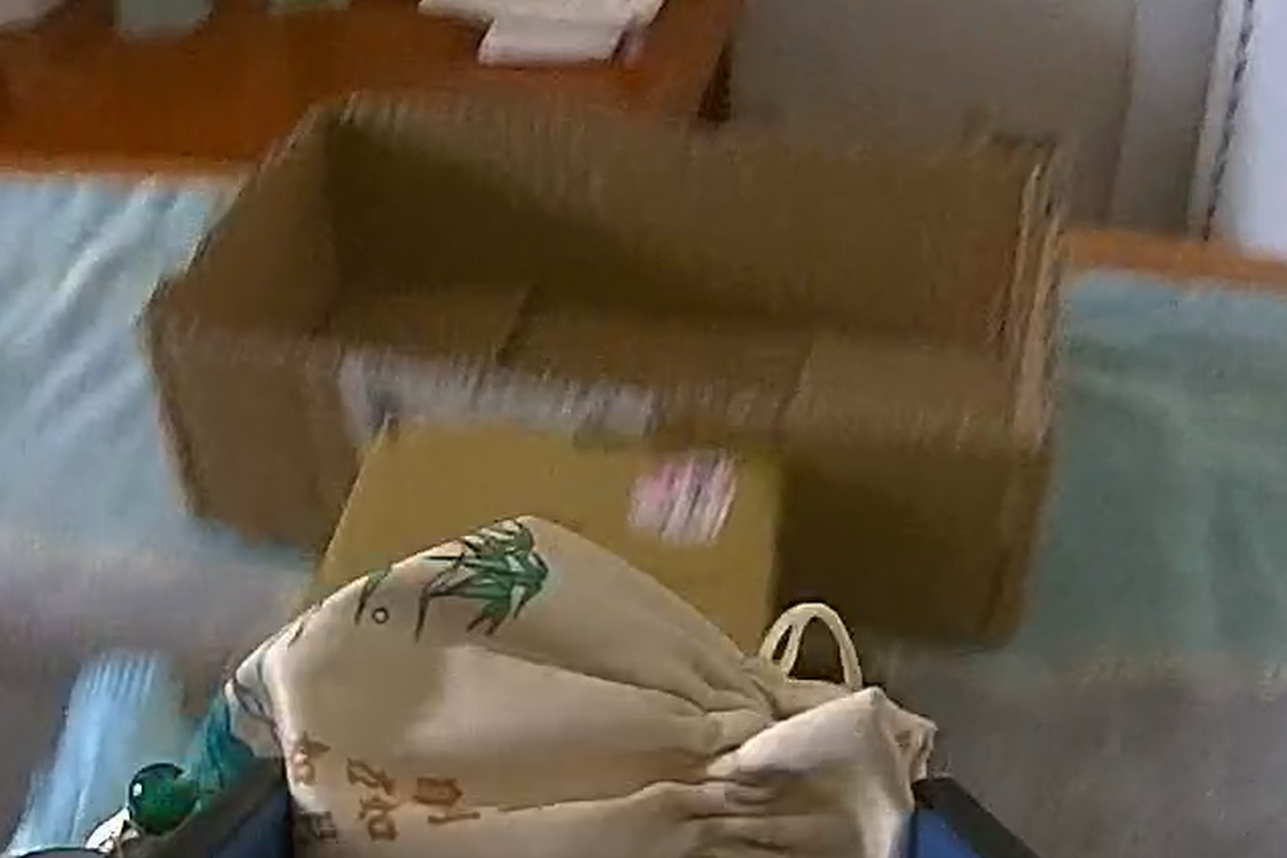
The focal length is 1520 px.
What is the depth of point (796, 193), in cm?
44.1
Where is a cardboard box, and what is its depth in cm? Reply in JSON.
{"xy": [699, 519], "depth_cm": 31.6}
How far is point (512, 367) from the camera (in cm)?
45.8
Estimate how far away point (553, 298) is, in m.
0.481
